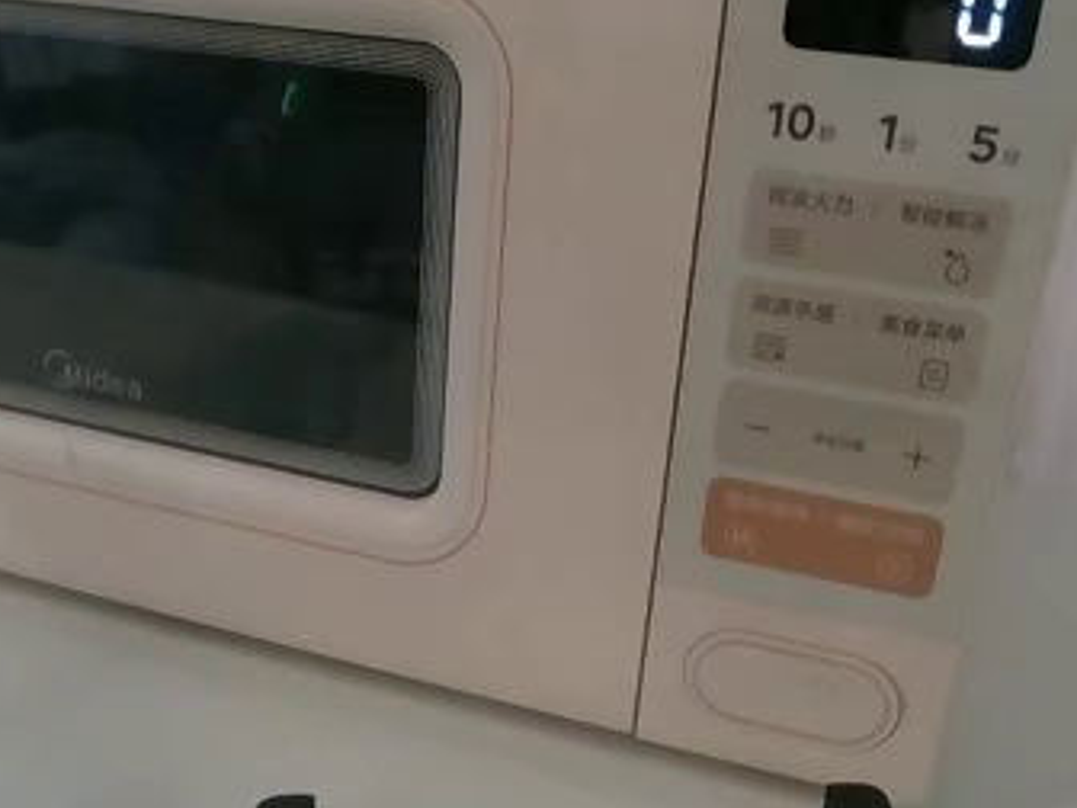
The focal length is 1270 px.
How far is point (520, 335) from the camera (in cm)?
32.9
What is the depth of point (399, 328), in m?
0.344
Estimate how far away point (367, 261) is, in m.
0.340
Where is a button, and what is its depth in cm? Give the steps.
Pixel: (758, 681)
Endpoints: (691, 668), (898, 712)
Size in the image = √((898 − 691)² + (712 − 668)²) = 212 px
Real size ≈ 5.5 cm
Distance from the camera = focal length × real size / size in the image = 1270 × 5.5 / 212 = 32.9 cm
